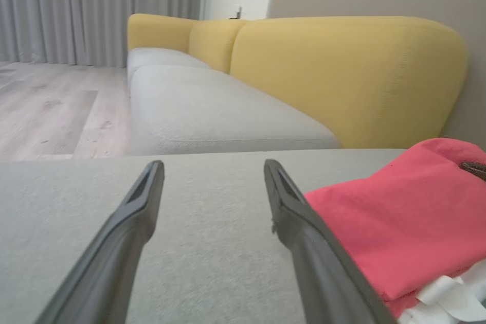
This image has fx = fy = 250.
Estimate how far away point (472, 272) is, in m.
0.183
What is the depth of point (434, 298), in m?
0.173
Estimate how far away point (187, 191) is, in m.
0.308
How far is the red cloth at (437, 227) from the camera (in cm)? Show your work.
Actual size ≈ 10.8 cm
Opposite edges: (397, 158), (463, 270)
Apparent size = sqrt((463 - 397)^2 + (270 - 158)^2) = 130 px
Distance from the camera = focal length * actual size / apparent size = 250 * 10.8 / 130 = 20.8 cm
